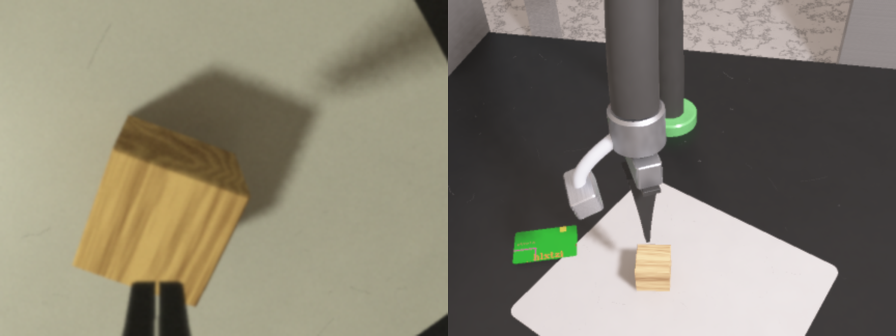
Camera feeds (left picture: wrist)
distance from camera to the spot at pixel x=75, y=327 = 20cm
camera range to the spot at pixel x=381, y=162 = 18cm
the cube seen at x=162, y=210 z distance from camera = 13cm
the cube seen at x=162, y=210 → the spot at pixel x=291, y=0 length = 9cm
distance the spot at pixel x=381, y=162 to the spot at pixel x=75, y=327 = 15cm
